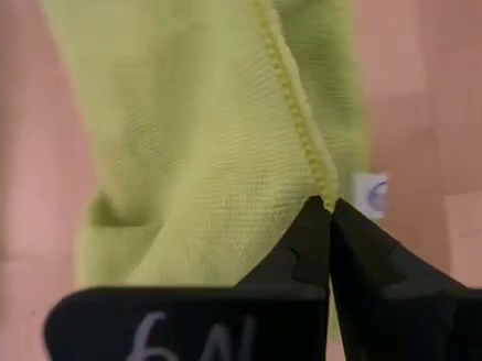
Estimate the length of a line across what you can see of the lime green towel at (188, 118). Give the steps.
Actual span ~ 12.8 cm
Edges: (88, 129), (360, 100)
Span in pixels = sqrt((360 - 88)**2 + (129 - 100)**2) = 274 px
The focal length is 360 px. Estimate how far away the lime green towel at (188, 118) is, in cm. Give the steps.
Distance from the camera = focal length * actual span / span in pixels = 360 * 12.8 / 274 = 16.8 cm
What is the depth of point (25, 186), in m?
0.185
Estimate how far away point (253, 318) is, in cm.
3.5
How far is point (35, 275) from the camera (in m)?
0.186
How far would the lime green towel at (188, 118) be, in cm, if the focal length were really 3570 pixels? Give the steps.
Distance from the camera = focal length * actual span / span in pixels = 3570 * 12.8 / 274 = 166.8 cm
